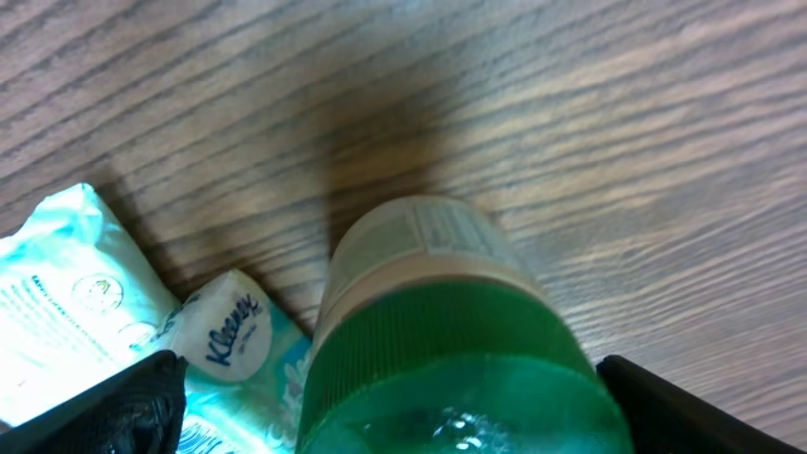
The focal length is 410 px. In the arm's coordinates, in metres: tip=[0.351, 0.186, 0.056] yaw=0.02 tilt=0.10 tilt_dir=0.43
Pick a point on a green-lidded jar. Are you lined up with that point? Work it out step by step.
Green-lidded jar: pixel (452, 372)
Spot straight below the gripper: (385, 255)
Error right in the image: about 0.006 m
Error up in the image: about 0.023 m, ignoring height (the point only appears below the landing spot because of the viewpoint)
Image right, in the arm's axes = (cos(yaw), sin(yaw)) = (cos(0.02), sin(0.02)) = (1.000, 0.020)
Image up, in the arm's axes = (-sin(yaw), cos(yaw)) = (-0.020, 1.000)
Move = error right * image right + error up * image up = 0.006 * (1.000, 0.020) + 0.023 * (-0.020, 1.000) = (0.006, 0.023) m
New position = tip + move = (0.351, 0.186) + (0.006, 0.023) = (0.357, 0.209) m
Length of the move = sqrt(0.006^2 + 0.023^2) = 0.024 m
Lined up (within 0.02 m)? 0.024 >= 0.02, so no
